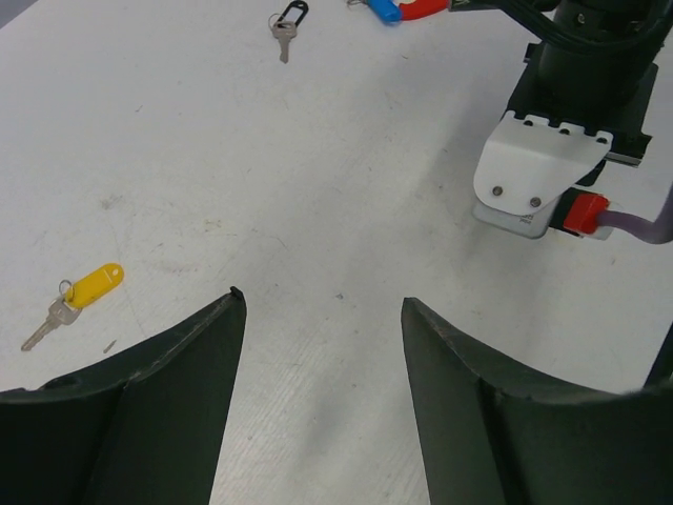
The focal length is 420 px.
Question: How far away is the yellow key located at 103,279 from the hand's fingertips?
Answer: Approximately 10.5 inches.

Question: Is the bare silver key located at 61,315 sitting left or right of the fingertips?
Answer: Left.

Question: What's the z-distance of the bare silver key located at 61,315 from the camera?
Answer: Approximately 13.0 inches.

